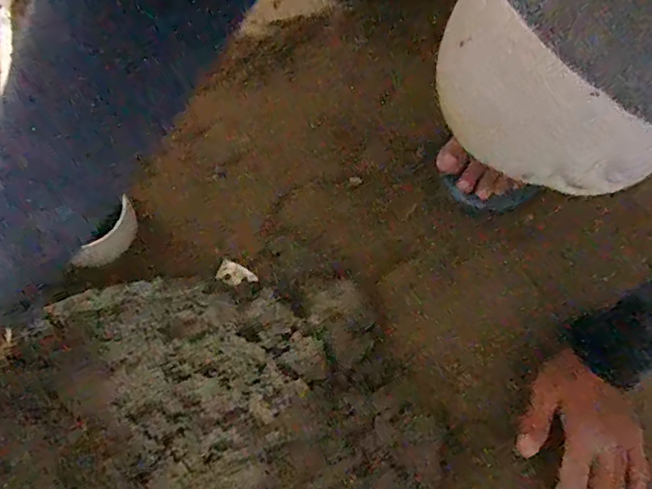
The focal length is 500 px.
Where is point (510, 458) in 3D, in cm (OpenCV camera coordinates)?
(17.5, 20.4, 47.0)

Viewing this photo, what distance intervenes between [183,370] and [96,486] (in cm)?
11.8

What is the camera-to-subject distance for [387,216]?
58.3 centimetres

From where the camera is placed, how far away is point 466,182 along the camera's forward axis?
576 millimetres

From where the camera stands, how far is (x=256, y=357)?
48.0 centimetres

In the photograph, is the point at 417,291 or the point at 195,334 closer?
the point at 195,334

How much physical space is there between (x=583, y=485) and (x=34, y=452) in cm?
49.6

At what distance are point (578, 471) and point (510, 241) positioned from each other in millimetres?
234

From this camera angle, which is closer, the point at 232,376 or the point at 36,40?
the point at 232,376

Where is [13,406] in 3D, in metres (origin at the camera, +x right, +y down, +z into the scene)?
(-0.280, 0.146, 0.444)

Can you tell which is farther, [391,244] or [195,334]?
[391,244]

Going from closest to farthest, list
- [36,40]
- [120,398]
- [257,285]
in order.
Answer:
[120,398] < [257,285] < [36,40]

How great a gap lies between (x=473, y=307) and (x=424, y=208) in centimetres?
12.6

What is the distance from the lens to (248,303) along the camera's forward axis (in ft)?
1.717

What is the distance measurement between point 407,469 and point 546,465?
13.2 centimetres

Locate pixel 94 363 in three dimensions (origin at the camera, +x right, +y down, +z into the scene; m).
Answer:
(-0.217, 0.111, 0.463)

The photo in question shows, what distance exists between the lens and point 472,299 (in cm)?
53.5

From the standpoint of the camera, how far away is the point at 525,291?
528 mm

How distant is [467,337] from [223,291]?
264 millimetres

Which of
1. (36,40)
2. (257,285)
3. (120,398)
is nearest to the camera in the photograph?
(120,398)

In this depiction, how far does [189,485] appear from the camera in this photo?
0.433 metres

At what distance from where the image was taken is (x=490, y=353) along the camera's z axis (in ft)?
1.688

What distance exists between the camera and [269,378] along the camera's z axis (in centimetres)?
46.3
